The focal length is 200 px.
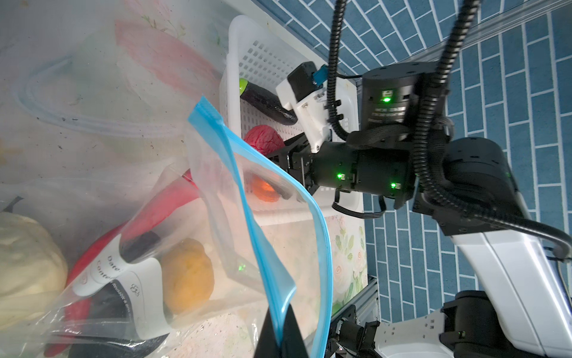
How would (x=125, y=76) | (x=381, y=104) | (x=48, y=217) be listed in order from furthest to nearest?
(x=125, y=76), (x=48, y=217), (x=381, y=104)

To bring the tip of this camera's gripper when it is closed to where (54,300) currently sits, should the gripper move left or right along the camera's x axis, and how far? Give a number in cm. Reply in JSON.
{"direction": "left", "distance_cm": 20.7}

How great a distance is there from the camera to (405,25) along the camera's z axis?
1.810 feet

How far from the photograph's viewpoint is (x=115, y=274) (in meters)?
0.191

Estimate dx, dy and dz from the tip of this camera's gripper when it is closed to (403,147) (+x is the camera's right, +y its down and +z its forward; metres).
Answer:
(0.114, -0.091, 0.086)

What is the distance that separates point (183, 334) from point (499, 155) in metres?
0.413

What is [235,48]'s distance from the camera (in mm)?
255

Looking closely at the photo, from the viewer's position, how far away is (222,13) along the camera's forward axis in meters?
0.368

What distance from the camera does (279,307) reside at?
0.078 m

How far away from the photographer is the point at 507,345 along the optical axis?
0.825 ft

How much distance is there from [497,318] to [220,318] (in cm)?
36.6

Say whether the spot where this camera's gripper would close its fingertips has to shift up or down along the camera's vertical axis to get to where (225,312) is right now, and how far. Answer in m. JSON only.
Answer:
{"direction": "down", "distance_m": 0.117}

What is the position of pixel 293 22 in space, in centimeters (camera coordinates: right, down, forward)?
(3.9, -40.9, 50.6)

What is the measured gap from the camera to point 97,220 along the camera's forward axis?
234 mm

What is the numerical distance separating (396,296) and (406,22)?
83.6 centimetres

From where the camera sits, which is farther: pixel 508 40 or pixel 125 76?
pixel 508 40

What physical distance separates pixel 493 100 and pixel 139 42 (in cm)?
85.5

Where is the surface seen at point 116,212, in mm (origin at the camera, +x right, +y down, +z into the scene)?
(-199, 19, 247)

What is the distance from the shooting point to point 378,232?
0.804 metres

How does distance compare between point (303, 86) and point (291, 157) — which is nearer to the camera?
point (303, 86)

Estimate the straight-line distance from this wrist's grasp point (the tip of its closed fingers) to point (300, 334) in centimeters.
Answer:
2.3

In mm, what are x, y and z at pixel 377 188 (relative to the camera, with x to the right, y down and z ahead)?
(105, -6, 212)

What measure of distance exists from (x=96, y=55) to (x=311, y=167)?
28.9cm

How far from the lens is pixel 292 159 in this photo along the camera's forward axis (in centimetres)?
25.9

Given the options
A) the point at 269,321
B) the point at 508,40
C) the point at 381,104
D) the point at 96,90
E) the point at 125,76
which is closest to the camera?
the point at 269,321

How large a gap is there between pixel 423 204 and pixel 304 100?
158 mm
